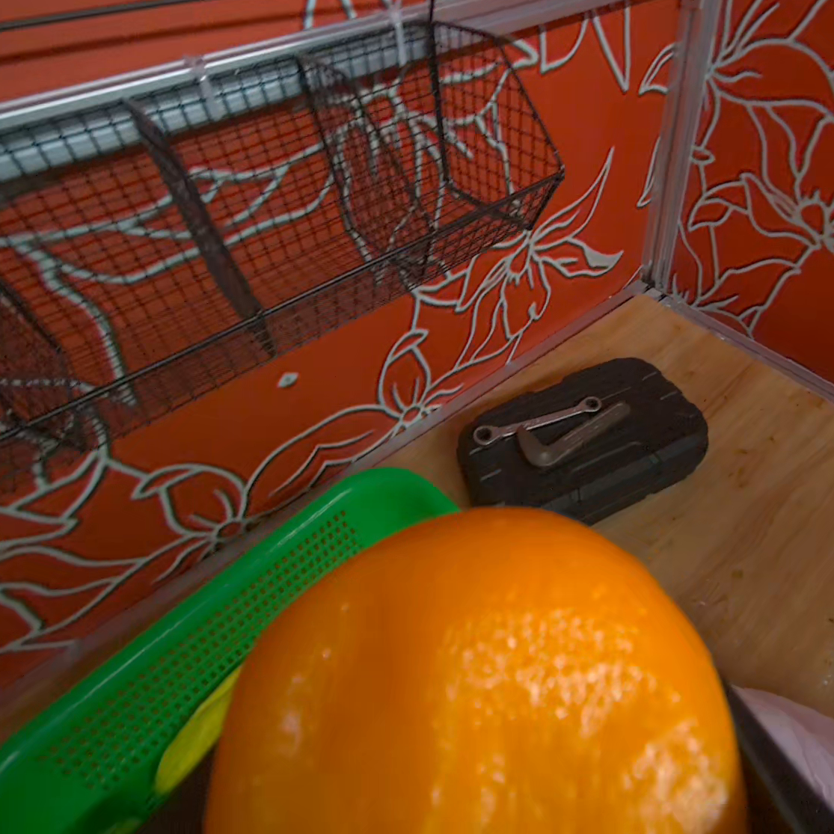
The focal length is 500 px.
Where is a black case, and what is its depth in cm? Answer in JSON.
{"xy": [638, 458], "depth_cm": 48.9}
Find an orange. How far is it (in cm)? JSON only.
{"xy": [483, 682], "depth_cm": 5.6}
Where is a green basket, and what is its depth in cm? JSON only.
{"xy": [64, 779], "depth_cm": 35.4}
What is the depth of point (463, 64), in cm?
45.8
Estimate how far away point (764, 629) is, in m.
0.438
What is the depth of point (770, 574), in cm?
47.0
